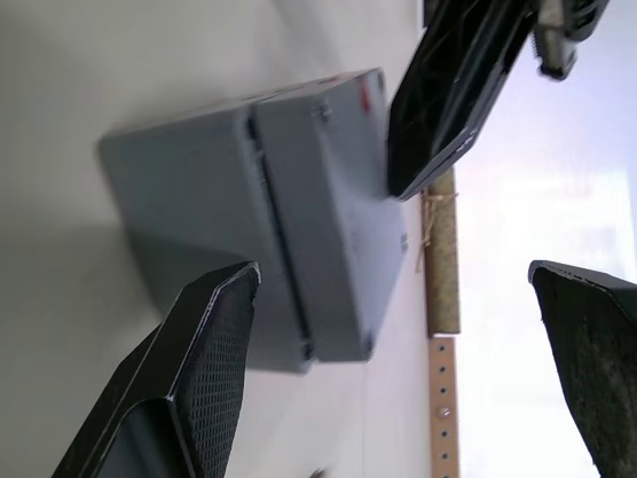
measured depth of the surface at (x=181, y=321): 0.071 meters
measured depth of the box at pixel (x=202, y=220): 0.108 meters
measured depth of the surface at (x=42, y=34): 0.096 meters
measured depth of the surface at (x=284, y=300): 0.111 meters
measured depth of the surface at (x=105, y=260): 0.105 meters
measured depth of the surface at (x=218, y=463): 0.071 meters
